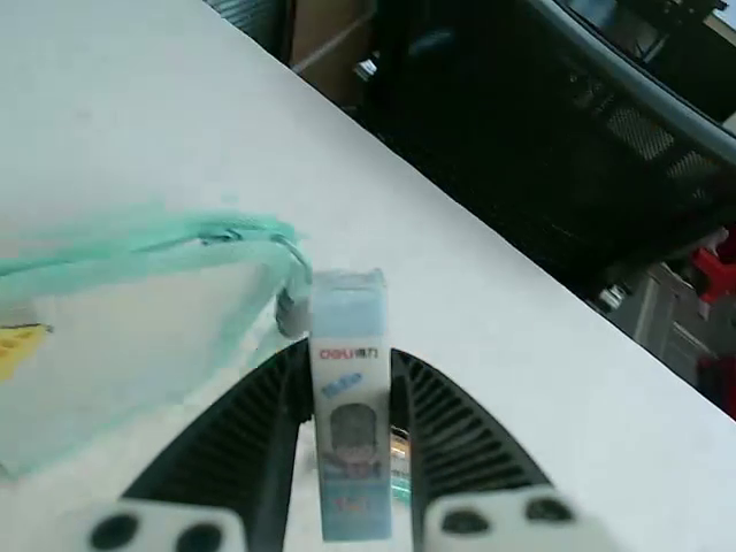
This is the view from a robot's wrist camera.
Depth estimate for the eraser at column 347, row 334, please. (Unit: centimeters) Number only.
12.2

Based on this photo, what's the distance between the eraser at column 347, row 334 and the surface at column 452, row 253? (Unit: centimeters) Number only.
38.3

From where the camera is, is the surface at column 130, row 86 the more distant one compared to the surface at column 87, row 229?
yep

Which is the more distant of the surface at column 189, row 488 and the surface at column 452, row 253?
surface at column 452, row 253

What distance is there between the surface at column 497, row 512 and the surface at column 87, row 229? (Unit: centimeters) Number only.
38.9

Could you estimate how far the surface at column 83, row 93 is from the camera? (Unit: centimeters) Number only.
43.6

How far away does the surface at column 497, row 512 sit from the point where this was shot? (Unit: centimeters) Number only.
7.6

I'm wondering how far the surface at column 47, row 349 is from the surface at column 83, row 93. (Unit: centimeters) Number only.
22.6

